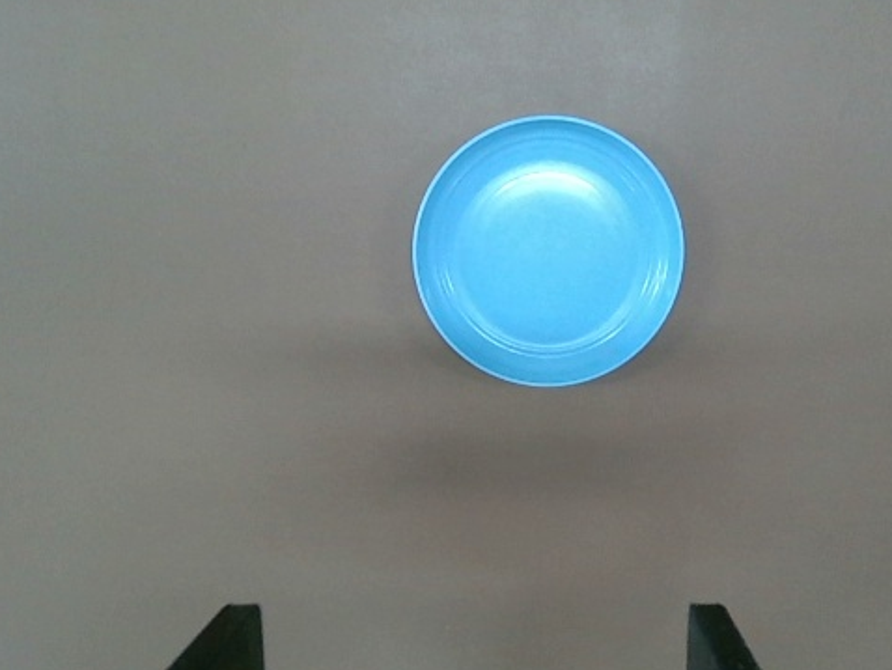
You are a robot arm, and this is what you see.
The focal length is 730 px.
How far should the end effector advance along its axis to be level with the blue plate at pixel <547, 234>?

The blue plate at pixel <547, 234>: 15.2 in.

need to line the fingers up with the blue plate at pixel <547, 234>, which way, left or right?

That's right.

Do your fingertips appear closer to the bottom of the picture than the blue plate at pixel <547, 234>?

Yes.

